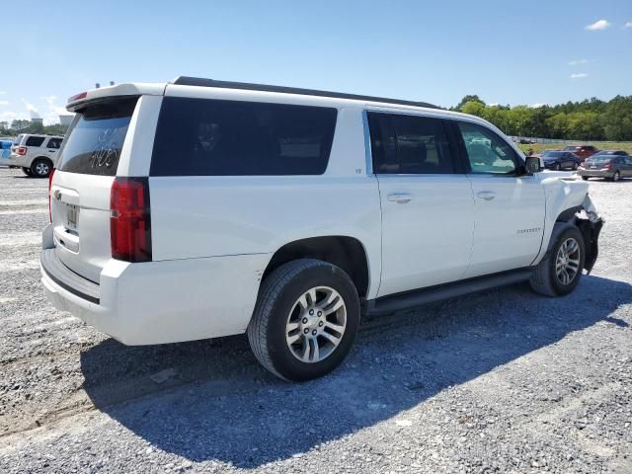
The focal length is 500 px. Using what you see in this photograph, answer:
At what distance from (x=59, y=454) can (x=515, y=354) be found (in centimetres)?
339

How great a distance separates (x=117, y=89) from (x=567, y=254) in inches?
198

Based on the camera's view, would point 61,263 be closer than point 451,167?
Yes

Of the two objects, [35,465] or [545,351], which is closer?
[35,465]

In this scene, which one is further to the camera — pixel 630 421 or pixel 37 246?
pixel 37 246

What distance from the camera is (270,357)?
3295 millimetres

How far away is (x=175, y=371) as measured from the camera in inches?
145

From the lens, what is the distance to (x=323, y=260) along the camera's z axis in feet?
12.5

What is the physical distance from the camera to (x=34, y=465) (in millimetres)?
2578

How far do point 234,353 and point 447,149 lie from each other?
255cm

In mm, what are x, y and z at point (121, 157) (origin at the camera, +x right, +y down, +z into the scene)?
(-1124, -461, 2881)

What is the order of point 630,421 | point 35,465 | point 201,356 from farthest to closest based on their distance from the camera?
point 201,356, point 630,421, point 35,465

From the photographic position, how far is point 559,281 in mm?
5629

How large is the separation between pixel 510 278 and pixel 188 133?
3580mm

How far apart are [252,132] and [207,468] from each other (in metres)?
2.02

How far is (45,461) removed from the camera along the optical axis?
2.61 meters

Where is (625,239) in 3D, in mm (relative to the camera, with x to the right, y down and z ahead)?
(5984, 48, 9609)

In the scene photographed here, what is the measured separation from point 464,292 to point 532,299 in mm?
1554

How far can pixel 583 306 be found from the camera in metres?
5.43

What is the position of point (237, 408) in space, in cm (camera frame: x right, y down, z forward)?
(-50, 110, 318)

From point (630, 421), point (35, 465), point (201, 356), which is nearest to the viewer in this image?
point (35, 465)

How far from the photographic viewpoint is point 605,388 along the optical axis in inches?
141

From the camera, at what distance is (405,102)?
4.46m
